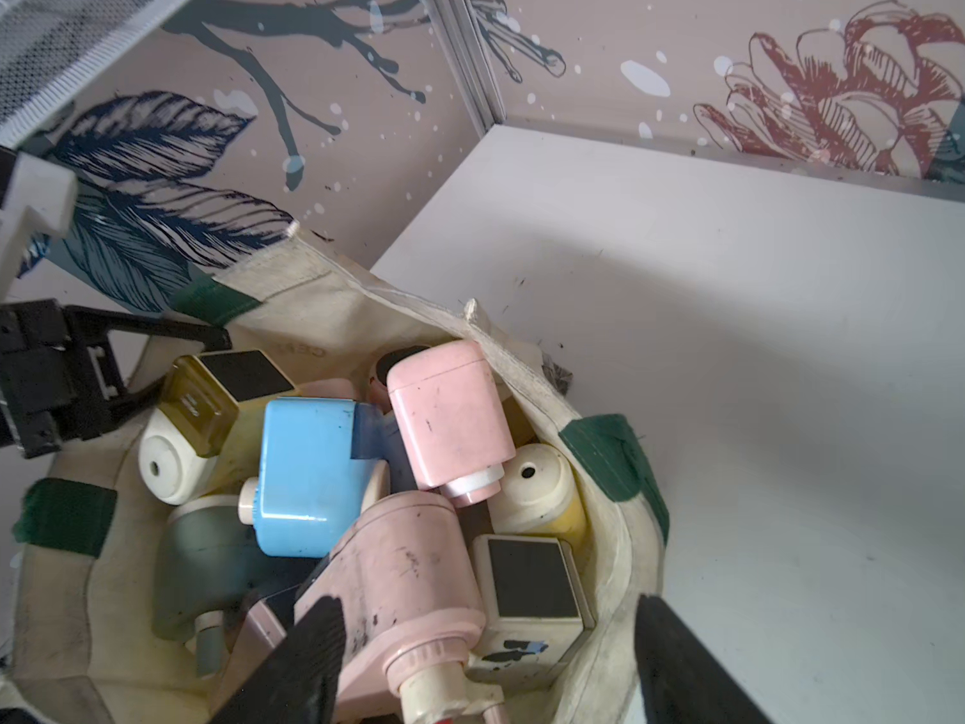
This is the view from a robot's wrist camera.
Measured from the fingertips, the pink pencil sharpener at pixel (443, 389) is 11.0 centimetres away.
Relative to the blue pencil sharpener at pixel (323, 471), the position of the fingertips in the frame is lower.
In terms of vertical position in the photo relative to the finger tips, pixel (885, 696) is further down.
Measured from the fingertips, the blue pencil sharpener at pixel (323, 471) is 16.3 centimetres away.
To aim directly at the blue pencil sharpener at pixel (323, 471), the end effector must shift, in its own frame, down.
